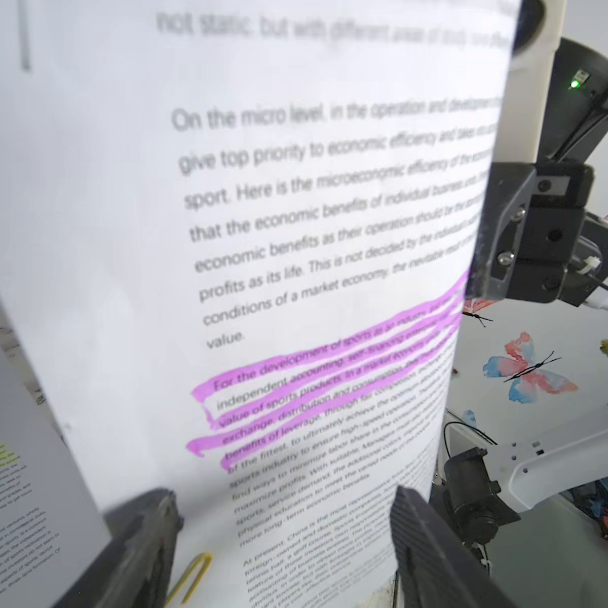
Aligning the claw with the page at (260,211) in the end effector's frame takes 0.3 cm to the left and 7.4 cm up.
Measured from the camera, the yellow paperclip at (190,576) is 10.8 cm away.
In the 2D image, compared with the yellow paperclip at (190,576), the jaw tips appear higher.
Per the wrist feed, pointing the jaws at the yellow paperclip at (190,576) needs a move down.
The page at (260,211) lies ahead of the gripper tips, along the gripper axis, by 0.7 cm.
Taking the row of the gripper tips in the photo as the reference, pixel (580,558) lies below it.
